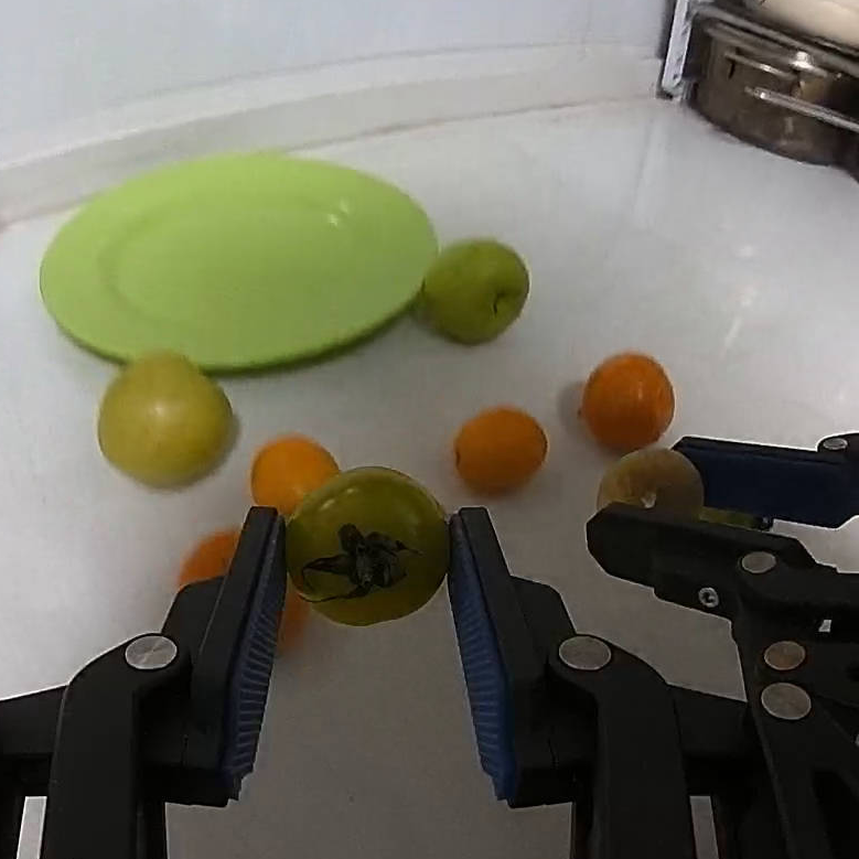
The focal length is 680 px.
(1) the yellow fruit at pixel <498, 449> how wide
I need it in cm.
Solution: Approximately 3.6cm.
(2) the green fruit at pixel <474, 289> how wide
I need it in cm.
Solution: Approximately 4.8cm.
